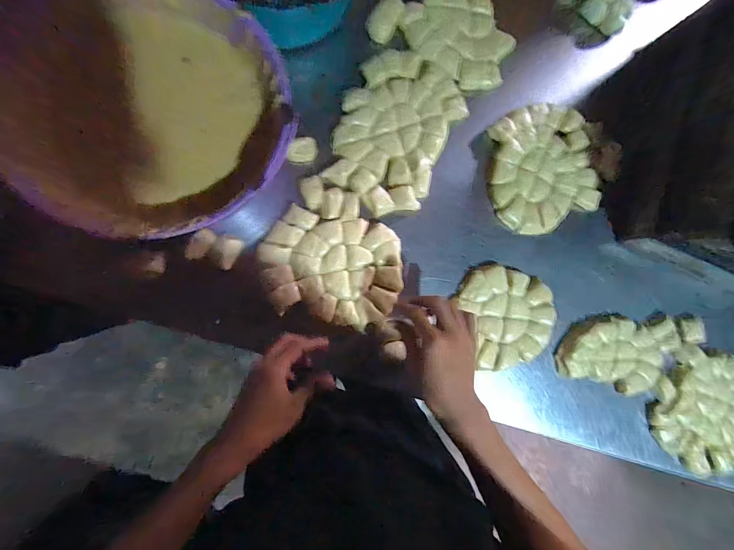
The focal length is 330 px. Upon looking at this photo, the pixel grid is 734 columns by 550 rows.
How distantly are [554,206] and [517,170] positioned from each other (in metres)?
0.085

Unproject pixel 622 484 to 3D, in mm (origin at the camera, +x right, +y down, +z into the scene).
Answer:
(1214, 998, 1545)

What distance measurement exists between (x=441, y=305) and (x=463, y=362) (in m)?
0.069

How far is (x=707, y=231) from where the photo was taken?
1.336 feet

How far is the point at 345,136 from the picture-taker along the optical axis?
469 mm

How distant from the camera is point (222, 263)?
1.421 feet

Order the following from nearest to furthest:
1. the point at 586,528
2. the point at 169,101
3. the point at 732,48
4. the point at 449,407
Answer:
the point at 449,407
the point at 169,101
the point at 732,48
the point at 586,528

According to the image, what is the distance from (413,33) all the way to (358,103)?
0.471 ft

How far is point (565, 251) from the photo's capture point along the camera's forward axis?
0.547m

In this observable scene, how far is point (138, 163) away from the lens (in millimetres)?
382

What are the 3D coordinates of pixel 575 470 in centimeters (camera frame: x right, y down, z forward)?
(101.6, 95.3, 158.2)

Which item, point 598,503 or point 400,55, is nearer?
point 400,55

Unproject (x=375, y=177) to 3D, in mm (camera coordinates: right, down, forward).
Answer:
(13, -143, 476)

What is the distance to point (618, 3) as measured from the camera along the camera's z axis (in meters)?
0.533

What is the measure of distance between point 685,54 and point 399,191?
526 mm

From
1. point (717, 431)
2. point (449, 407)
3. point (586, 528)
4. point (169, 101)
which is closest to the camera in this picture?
point (449, 407)

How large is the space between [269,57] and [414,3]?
0.902 ft

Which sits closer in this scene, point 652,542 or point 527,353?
point 527,353

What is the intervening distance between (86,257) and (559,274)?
2.281ft

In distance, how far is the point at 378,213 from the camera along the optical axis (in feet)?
1.555

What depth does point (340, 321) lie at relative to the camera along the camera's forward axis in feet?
1.482

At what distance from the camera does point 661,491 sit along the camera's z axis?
1553 mm
